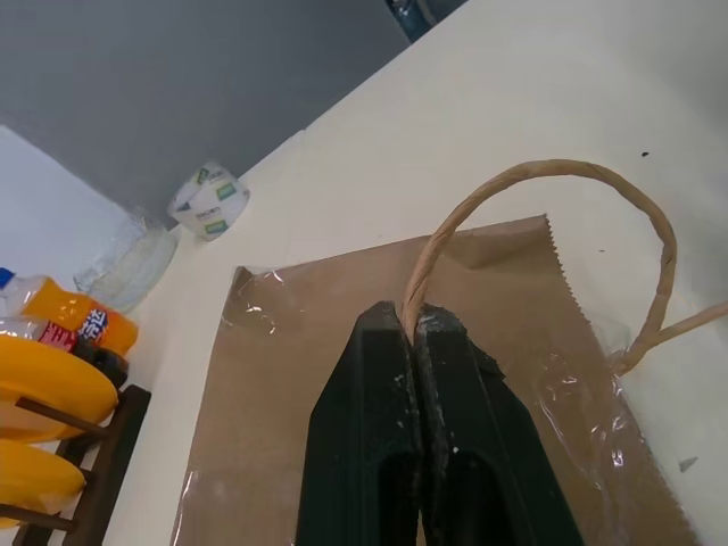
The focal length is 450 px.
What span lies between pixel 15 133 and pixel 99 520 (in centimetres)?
64.8

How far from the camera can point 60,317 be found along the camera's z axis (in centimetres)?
47.5

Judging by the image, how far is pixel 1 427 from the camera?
362mm

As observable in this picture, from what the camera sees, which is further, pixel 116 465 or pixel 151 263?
pixel 151 263

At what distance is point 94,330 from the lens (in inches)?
19.52

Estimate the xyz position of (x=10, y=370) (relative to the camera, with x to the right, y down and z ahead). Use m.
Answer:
(-0.264, 0.071, 0.330)

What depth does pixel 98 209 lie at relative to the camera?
75.4 centimetres

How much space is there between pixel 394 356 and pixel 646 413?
0.443ft

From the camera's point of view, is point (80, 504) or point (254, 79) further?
point (254, 79)

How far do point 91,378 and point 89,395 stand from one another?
0.059 feet

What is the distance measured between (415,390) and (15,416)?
0.420m

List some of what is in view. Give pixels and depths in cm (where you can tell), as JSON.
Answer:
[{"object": "orange soda bottle", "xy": [74, 320], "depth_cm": 48.3}, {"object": "cream tabletop", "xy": [545, 92]}, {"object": "dark wooden rack", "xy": [85, 461]}, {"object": "crumpled brown paper bag", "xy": [308, 354]}, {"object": "clear bowl", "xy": [126, 267]}]

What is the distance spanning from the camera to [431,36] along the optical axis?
0.503 metres

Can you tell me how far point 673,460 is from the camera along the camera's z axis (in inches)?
5.81

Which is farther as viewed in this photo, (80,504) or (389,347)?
(80,504)

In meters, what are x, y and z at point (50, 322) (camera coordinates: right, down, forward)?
(-0.318, 0.048, 0.449)

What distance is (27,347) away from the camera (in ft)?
1.079

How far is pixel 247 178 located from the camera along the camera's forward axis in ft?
2.071
